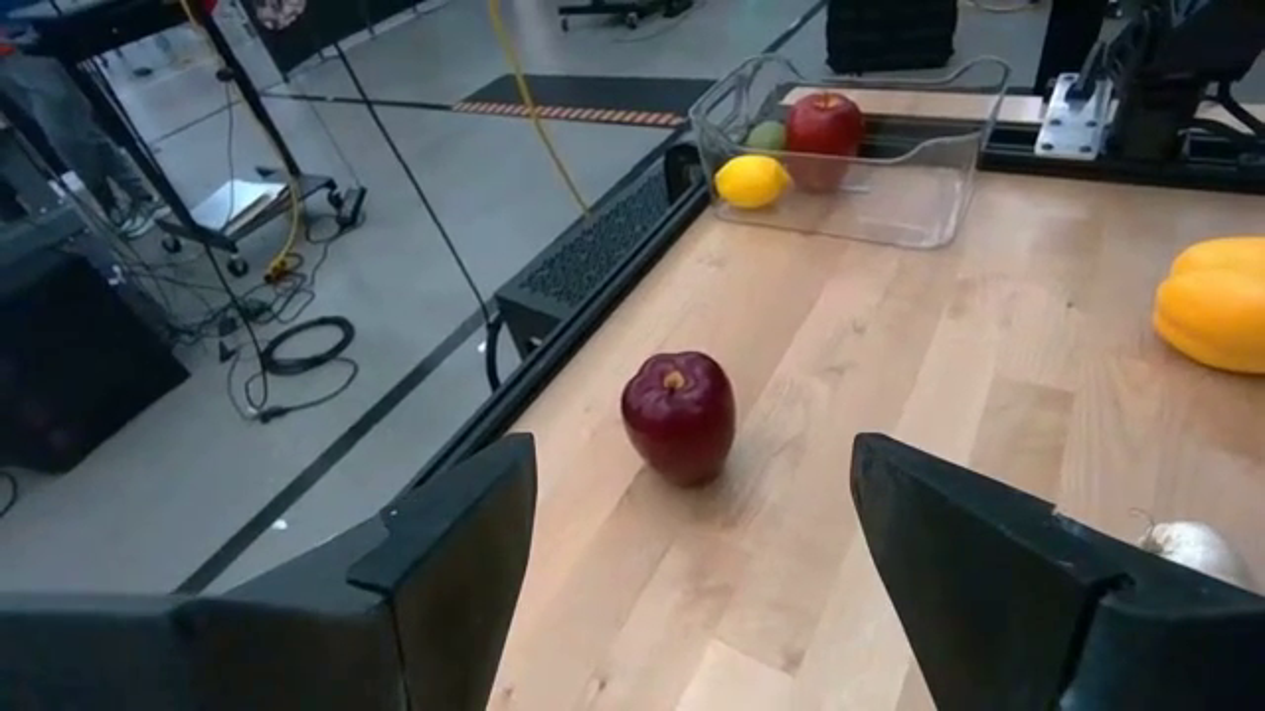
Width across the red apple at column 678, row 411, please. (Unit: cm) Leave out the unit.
6.6

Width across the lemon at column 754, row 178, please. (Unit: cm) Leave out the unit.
4.9

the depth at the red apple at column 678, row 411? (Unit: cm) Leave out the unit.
36.7

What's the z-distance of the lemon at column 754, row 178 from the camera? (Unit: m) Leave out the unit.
0.602

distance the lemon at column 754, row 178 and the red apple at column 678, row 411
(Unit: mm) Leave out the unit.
321

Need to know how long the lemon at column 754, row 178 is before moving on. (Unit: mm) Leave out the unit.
70

